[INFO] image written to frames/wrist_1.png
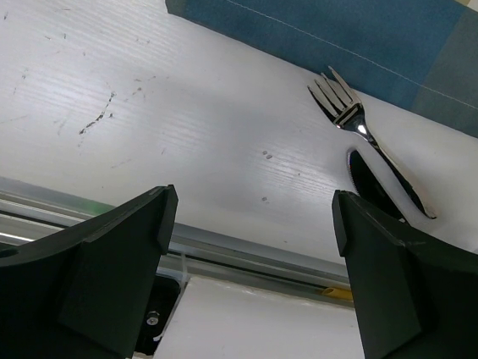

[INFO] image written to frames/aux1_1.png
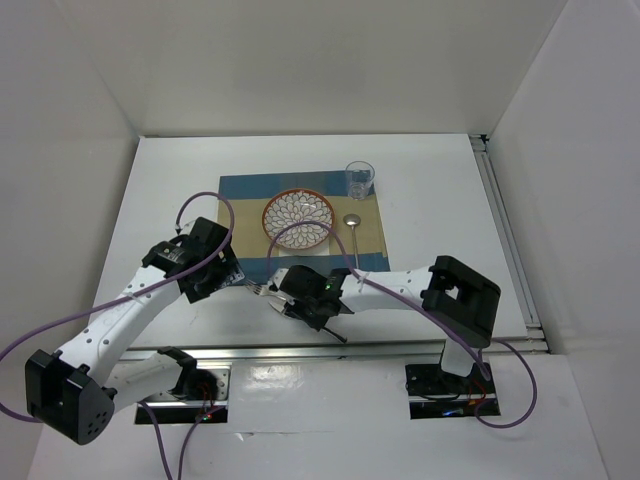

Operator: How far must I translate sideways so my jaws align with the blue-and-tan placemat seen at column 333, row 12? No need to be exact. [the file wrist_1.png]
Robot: right: 2 inches
